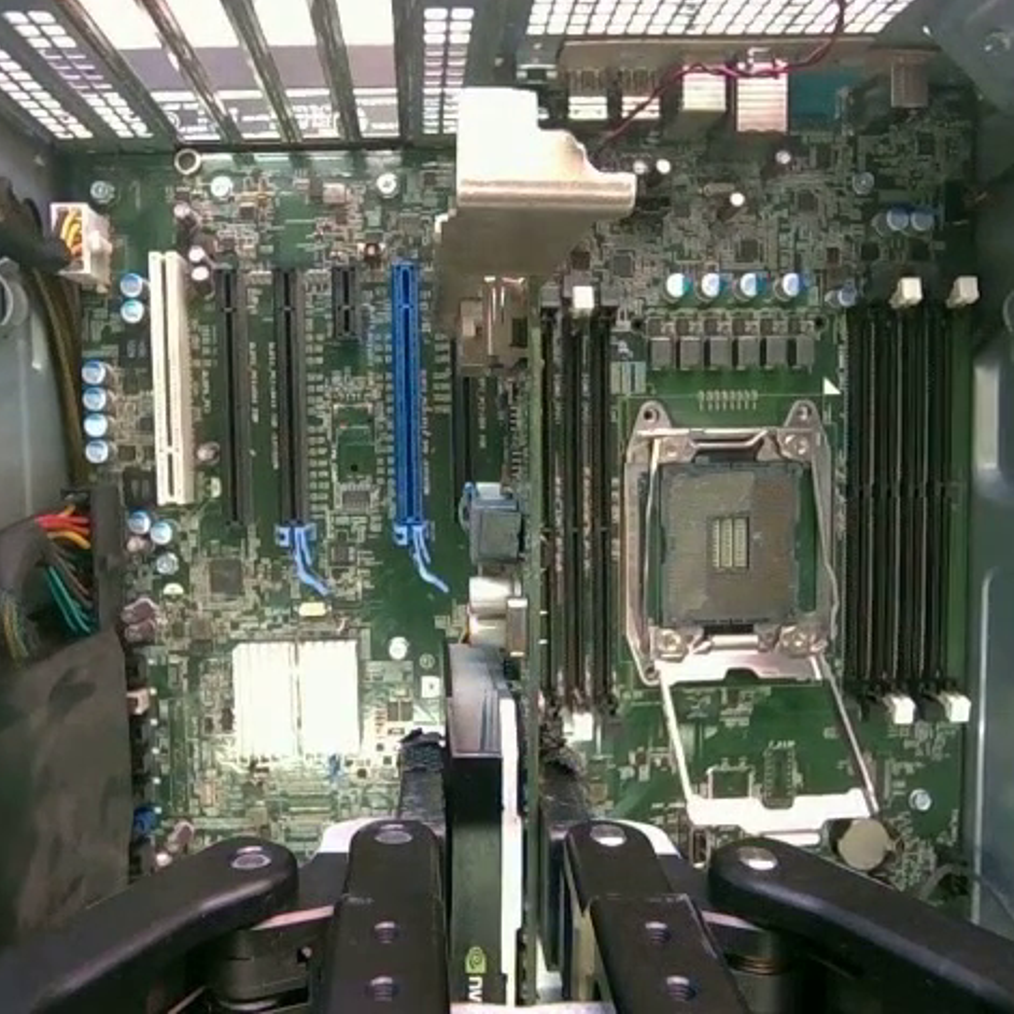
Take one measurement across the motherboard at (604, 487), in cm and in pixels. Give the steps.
Real size: about 30.4 cm
Endpoints: (123, 487), (963, 487)
Size in the image = 963 - 123 = 840 px
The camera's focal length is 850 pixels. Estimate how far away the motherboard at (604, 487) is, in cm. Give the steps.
Distance from the camera = focal length * real size / size in the image = 850 * 30.4 / 840 = 30.8 cm
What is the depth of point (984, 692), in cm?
30.7
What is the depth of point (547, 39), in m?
0.26
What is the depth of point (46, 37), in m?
0.21
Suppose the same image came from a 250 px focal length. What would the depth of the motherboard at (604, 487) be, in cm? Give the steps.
Distance from the camera = focal length * real size / size in the image = 250 * 30.4 / 840 = 9.0 cm
